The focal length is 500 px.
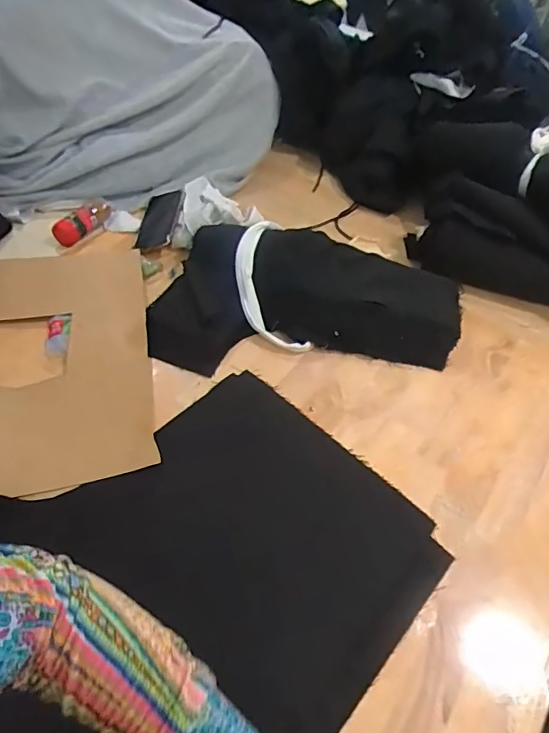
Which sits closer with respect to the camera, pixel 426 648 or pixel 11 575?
pixel 11 575

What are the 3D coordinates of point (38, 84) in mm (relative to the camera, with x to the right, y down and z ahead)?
(-433, -517, 939)

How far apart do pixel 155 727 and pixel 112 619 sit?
7.2 centimetres

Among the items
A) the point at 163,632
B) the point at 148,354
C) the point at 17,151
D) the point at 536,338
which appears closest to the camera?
the point at 163,632

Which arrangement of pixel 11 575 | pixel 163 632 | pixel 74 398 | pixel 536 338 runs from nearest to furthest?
1. pixel 11 575
2. pixel 163 632
3. pixel 74 398
4. pixel 536 338

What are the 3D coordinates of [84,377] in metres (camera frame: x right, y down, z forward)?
(-0.252, 0.015, 0.665)

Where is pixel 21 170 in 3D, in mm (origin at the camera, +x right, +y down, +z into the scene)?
(-451, -348, 906)

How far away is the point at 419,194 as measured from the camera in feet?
3.223

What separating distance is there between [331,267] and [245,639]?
1.674ft

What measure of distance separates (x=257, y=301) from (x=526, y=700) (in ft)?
1.849

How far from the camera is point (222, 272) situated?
773 mm

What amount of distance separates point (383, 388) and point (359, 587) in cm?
28.0

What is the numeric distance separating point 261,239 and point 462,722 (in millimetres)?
645

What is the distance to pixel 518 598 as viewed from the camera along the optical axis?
0.516 metres

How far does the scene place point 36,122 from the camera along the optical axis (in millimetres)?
927

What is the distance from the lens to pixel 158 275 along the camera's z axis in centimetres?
81.5

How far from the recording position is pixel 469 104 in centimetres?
93.0

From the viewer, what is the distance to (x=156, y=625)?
1.174 feet

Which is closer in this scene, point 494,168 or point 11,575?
point 11,575

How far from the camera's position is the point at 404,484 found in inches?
23.26

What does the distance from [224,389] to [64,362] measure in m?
0.218

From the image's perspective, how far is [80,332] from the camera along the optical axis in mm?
707

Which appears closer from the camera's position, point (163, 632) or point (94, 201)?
point (163, 632)
